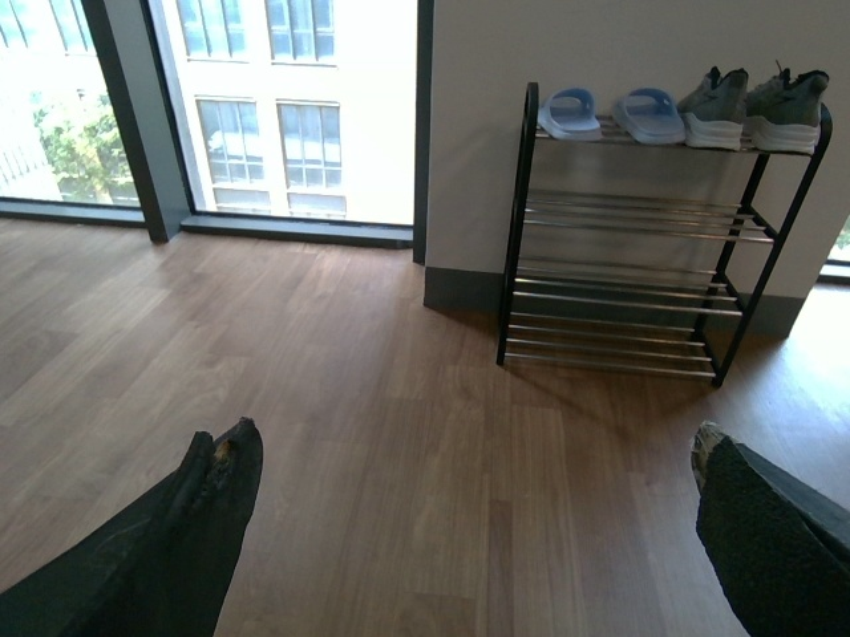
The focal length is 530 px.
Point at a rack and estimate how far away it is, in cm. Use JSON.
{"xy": [662, 344], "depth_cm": 115.9}
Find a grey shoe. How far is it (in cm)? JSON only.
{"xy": [712, 112], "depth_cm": 83.1}
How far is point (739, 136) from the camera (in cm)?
81.5
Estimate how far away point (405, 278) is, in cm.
141.2
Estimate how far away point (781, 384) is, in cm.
104.2
